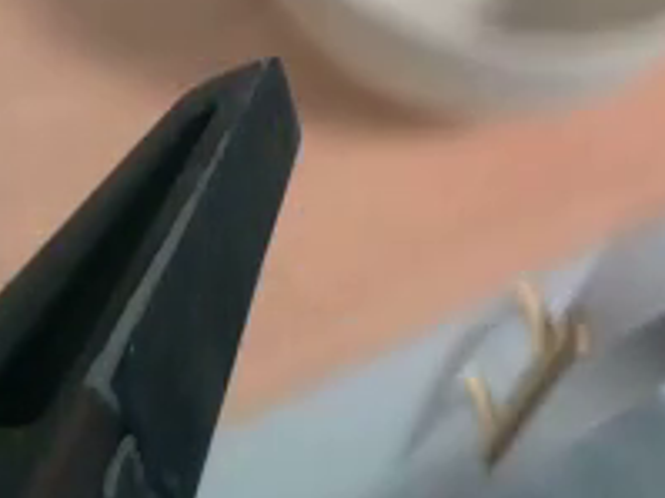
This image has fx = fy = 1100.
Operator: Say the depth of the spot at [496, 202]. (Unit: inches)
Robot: 11.1
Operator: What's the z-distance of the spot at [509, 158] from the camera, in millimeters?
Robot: 290
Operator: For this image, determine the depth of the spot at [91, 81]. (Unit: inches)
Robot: 11.3
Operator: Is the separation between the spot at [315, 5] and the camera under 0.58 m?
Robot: Yes.
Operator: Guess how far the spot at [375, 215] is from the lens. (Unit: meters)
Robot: 0.275
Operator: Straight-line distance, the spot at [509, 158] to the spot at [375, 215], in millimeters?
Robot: 41
